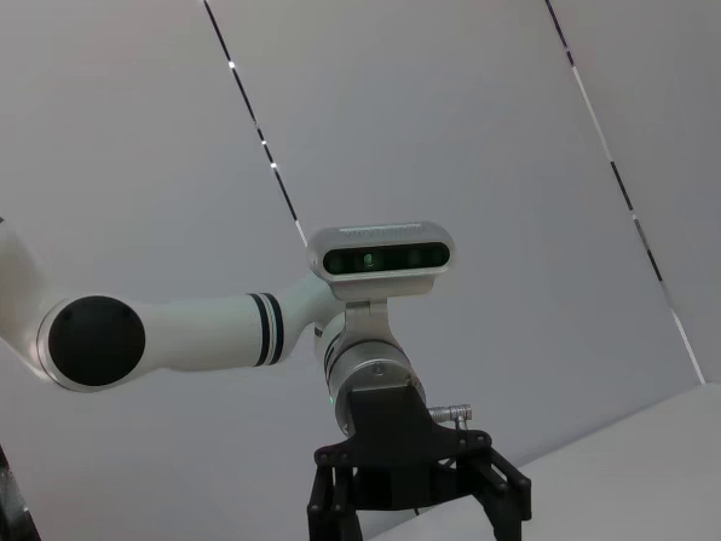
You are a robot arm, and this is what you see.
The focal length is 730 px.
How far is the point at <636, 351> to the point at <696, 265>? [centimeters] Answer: 14.1 cm
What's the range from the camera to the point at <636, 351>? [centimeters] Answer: 93.2 cm
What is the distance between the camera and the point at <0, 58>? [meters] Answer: 0.857 m
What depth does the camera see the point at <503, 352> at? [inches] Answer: 36.3 in
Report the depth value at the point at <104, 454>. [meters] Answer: 0.865 m
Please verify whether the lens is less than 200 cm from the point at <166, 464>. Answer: yes
